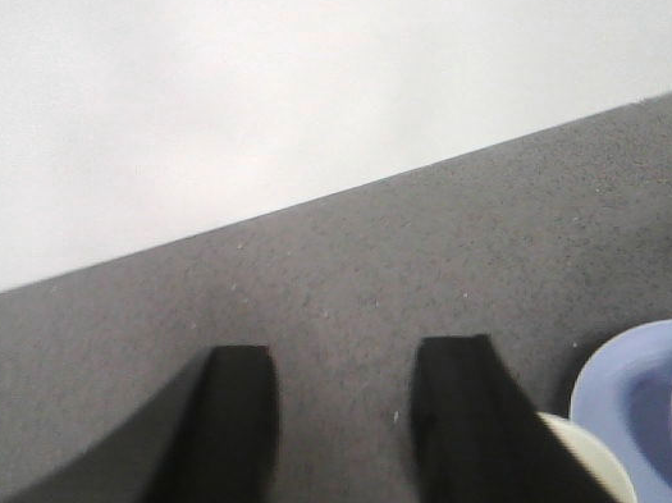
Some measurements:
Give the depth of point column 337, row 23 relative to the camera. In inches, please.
22.0
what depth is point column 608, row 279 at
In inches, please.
22.4
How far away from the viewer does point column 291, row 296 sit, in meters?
0.594
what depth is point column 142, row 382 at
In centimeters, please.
54.5
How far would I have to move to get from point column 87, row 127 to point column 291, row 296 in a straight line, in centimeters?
23.4
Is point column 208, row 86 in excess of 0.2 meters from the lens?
yes
